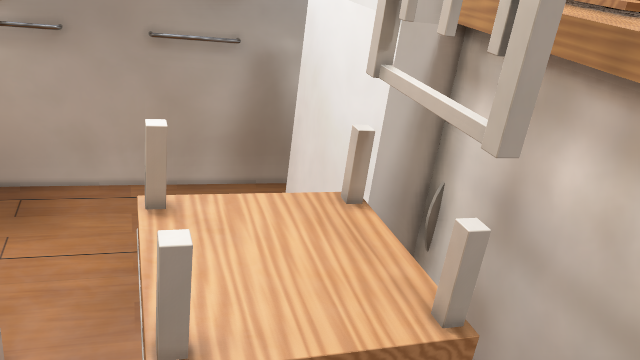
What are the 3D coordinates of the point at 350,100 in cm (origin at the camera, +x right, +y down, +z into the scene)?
(7.4, -19.4, 133.3)

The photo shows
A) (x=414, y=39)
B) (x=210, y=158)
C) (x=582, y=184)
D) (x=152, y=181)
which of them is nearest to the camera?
(x=582, y=184)

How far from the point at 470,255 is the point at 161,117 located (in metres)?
1.621

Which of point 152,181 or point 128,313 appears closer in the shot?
point 152,181

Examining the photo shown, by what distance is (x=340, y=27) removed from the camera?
4.558 feet

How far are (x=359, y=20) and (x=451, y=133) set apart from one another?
0.346 m

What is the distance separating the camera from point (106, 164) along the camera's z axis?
2092mm

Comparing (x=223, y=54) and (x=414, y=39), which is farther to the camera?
(x=223, y=54)

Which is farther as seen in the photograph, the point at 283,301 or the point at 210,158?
the point at 210,158

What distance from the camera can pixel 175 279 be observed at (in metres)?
0.591

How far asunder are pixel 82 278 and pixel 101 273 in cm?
5.4

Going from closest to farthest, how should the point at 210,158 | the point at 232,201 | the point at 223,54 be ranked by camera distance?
1. the point at 232,201
2. the point at 223,54
3. the point at 210,158

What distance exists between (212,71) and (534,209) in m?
1.441

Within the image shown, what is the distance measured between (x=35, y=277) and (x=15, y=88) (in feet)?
2.371

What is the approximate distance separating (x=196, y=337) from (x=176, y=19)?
153.3 centimetres

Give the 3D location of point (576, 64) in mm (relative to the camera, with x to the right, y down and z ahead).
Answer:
(403, -182, 858)

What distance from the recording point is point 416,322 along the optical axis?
762mm

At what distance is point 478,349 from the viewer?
43.51 inches

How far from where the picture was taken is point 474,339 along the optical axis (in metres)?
0.754

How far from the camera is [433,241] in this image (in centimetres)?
126.3

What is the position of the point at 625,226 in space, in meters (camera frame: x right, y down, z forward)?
(0.435, 0.066, 0.777)

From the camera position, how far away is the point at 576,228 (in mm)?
862

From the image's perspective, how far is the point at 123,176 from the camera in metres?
2.133
